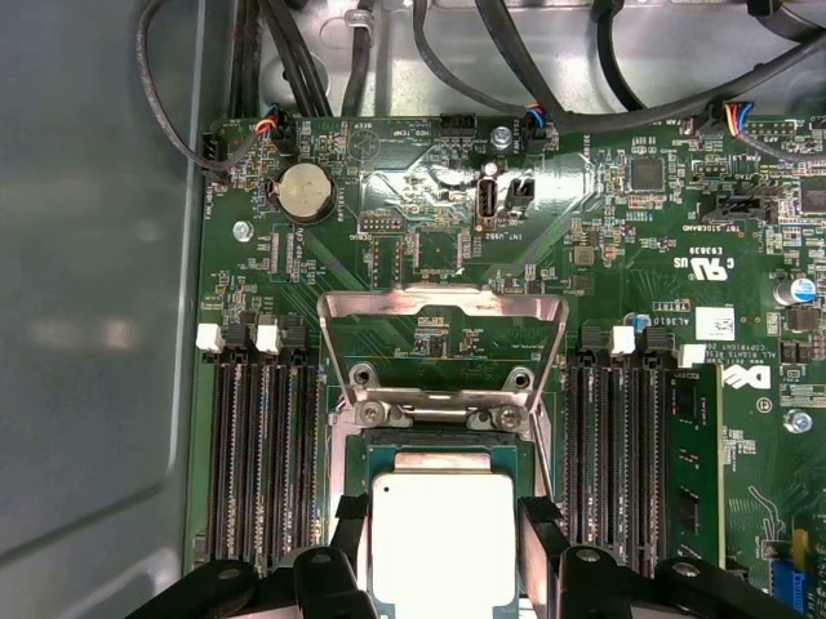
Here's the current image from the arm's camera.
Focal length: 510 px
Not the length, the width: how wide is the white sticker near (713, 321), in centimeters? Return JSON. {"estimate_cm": 1.3}
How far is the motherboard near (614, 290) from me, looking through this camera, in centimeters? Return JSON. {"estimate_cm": 17.9}
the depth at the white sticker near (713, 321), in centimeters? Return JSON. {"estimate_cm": 17.5}
